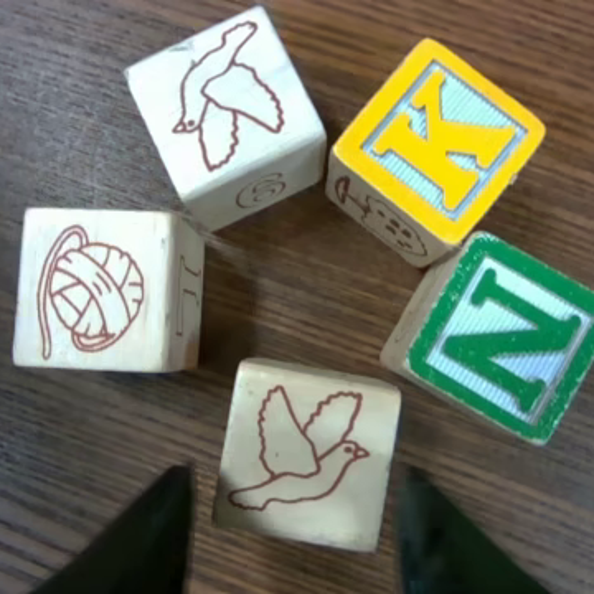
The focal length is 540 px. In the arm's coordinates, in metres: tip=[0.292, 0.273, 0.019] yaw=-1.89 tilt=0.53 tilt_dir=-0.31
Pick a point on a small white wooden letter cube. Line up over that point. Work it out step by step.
Small white wooden letter cube: at (309, 444)
Where the gripper would land: (294, 492)
Offset right in the picture ~ 0.003 m
Offset up in the picture ~ 0.008 m
Picture right, in the arm's axes = (cos(yaw), sin(yaw)) = (cos(-1.89), sin(-1.89)) = (-0.314, -0.949)
Picture up, in the arm's axes = (-sin(yaw), cos(yaw)) = (0.949, -0.314)
Move = offset right * picture right + offset up * picture up = 0.003 * (-0.314, -0.949) + 0.008 * (0.949, -0.314) = (0.007, -0.005) m
Goal = tip + move = (0.292, 0.273) + (0.007, -0.005) = (0.299, 0.268) m
Length of the move = sqrt(0.007**2 + (-0.005)**2) = 0.009 m
Lined up before moving (within 0.02 m)? 0.009 < 0.02, so yes
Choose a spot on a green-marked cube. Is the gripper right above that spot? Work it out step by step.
Green-marked cube: at (500, 332)
Where the gripper would land: (294, 492)
Offset right in the picture ~ 0.037 m
Offset up in the picture ~ 0.028 m
Picture right, in the arm's axes = (cos(yaw), sin(yaw)) = (cos(-1.89), sin(-1.89)) = (-0.314, -0.949)
Picture up, in the arm's axes = (-sin(yaw), cos(yaw)) = (0.949, -0.314)
Move = offset right * picture right + offset up * picture up = 0.037 * (-0.314, -0.949) + 0.028 * (0.949, -0.314) = (0.015, -0.044) m
Goal = tip + move = (0.292, 0.273) + (0.015, -0.044) = (0.307, 0.229) m
Length of the move = sqrt(0.015**2 + (-0.044)**2) = 0.046 m
Lined up (within 0.02 m)? 0.046 >= 0.02, so no
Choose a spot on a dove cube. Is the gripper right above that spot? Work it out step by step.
Dove cube: at (218, 89)
Where the gripper would land: (294, 492)
Offset right in the picture ~ -0.015 m
Offset up in the picture ~ 0.074 m
Picture right, in the arm's axes = (cos(yaw), sin(yaw)) = (cos(-1.89), sin(-1.89)) = (-0.314, -0.949)
Picture up, in the arm's axes = (-sin(yaw), cos(yaw)) = (0.949, -0.314)
Move = offset right * picture right + offset up * picture up = -0.015 * (-0.314, -0.949) + 0.074 * (0.949, -0.314) = (0.075, -0.009) m
Goal = tip + move = (0.292, 0.273) + (0.075, -0.009) = (0.367, 0.264) m
Length of the move = sqrt(0.075**2 + (-0.009)**2) = 0.076 m
Lined up (within 0.02 m)? 0.076 >= 0.02, so no
